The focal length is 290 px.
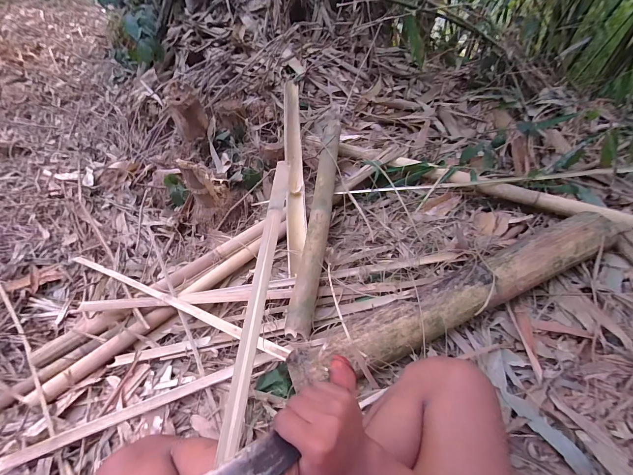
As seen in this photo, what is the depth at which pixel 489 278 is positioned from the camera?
66.8cm

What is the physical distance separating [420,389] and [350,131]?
41.70 inches

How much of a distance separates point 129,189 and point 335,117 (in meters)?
0.980

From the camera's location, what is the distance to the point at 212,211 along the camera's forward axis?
3.343 feet

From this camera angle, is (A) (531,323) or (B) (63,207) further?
(B) (63,207)

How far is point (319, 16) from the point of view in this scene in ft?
5.221

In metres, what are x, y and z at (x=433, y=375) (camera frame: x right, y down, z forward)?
(0.183, 0.216, 0.450)

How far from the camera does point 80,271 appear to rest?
1.011 m

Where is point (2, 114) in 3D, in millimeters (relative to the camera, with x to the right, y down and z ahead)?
(-2032, -793, 1861)

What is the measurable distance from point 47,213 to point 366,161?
4.344ft

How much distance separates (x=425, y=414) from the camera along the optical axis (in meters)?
0.418

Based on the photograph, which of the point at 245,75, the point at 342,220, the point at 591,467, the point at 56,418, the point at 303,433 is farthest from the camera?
the point at 245,75

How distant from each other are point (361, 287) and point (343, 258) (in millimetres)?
113

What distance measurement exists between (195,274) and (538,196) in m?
1.072

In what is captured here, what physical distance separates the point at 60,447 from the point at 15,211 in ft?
3.720

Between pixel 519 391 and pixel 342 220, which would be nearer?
pixel 519 391

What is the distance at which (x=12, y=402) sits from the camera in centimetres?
72.2

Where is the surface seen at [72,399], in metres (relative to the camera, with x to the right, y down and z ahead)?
(-0.594, 0.393, 0.700)

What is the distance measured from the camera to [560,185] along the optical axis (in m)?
0.927

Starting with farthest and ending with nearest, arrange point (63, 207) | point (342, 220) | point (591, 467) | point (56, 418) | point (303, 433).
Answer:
1. point (63, 207)
2. point (342, 220)
3. point (56, 418)
4. point (591, 467)
5. point (303, 433)

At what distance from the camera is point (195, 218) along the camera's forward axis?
1051 mm

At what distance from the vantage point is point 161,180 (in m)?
1.197

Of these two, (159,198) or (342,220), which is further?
(159,198)
